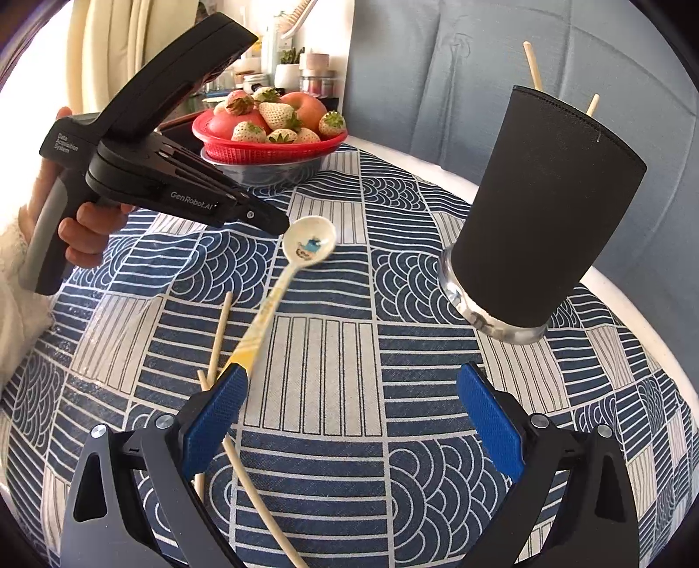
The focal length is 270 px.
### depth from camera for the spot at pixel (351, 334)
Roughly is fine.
It's roughly 16 centimeters from the lens.

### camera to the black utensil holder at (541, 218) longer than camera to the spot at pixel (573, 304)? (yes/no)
no

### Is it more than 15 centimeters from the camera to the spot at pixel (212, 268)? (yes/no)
yes

